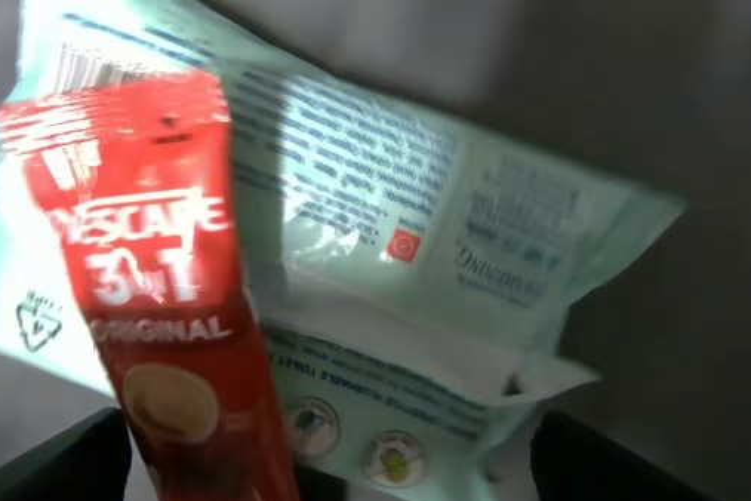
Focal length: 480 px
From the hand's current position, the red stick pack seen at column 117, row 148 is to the left.
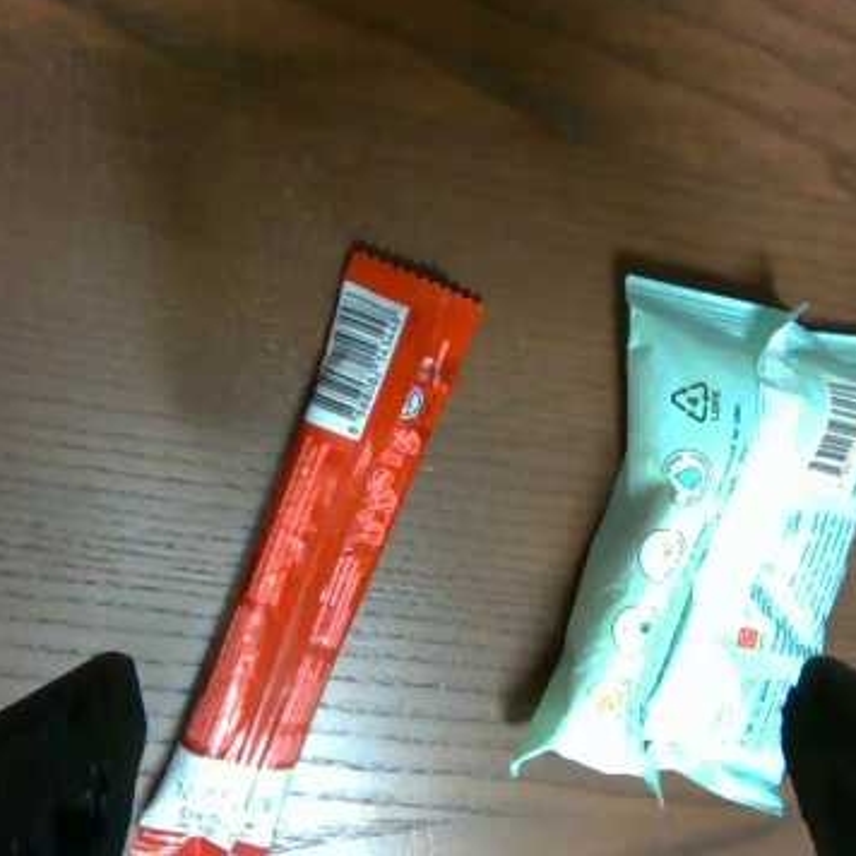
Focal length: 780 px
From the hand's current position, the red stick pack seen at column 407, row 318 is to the left.
